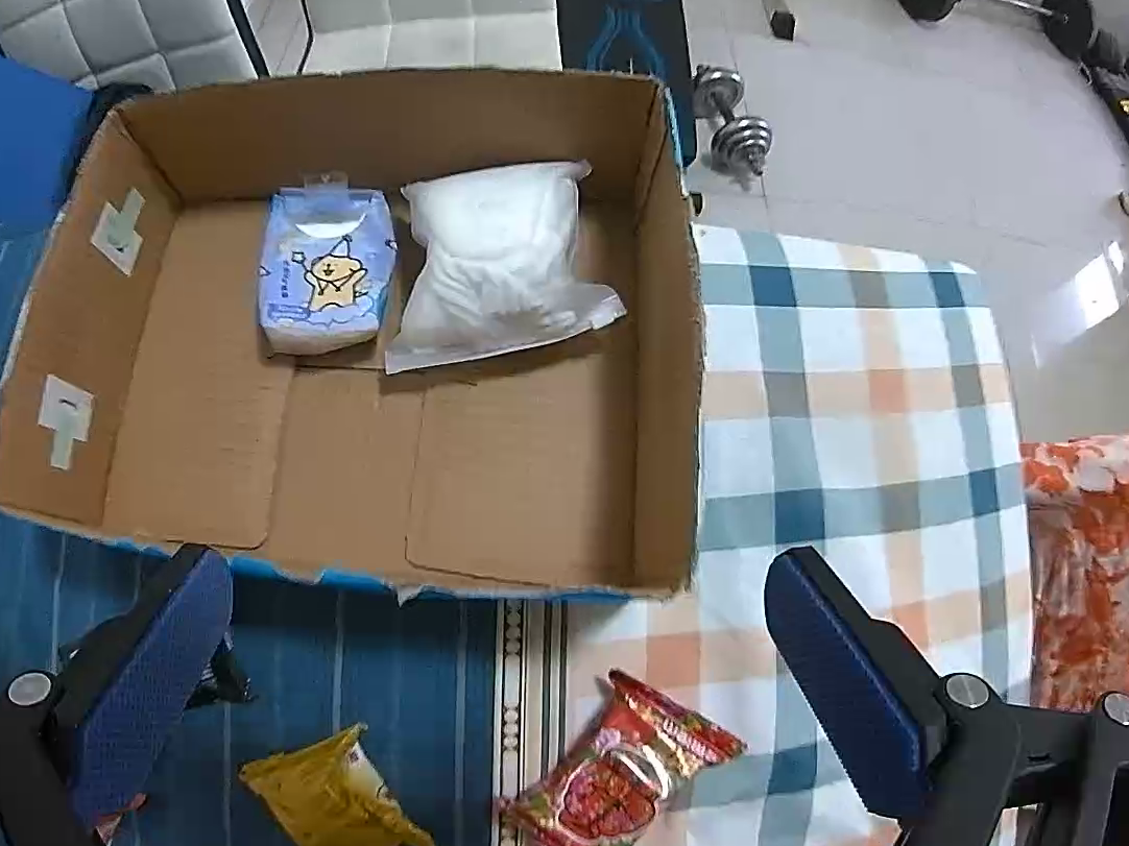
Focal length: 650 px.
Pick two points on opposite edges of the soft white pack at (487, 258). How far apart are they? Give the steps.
Actual size ~ 9.9 cm
Opposite edges: (469, 172), (507, 351)
Apparent size = sqrt((507 - 469)**2 + (351 - 172)**2) = 183 px
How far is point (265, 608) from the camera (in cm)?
31.8
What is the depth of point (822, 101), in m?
1.346
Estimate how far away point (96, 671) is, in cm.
6.7
